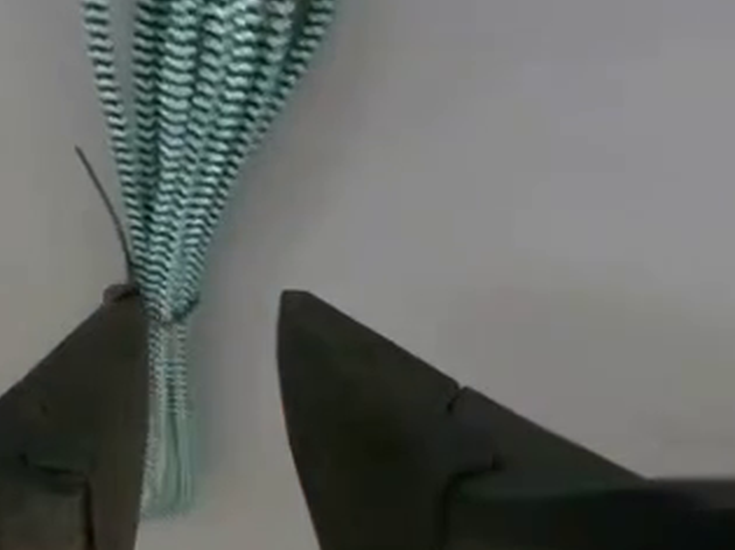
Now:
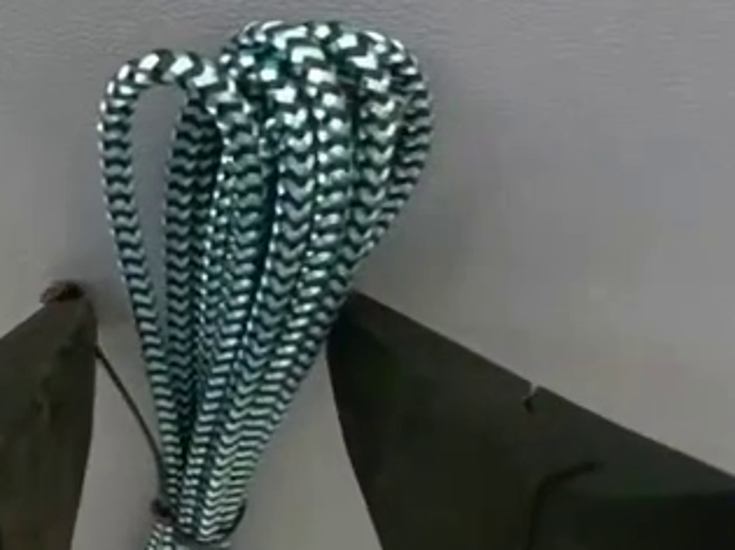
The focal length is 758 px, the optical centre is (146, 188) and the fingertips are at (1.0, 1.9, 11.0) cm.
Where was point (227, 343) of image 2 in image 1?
[172, 154]
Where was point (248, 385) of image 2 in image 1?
[190, 188]
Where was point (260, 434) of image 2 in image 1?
[202, 231]
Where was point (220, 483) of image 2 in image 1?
[177, 273]
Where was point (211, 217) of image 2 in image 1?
[165, 50]
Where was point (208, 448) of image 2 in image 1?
[165, 239]
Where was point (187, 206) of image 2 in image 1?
[150, 38]
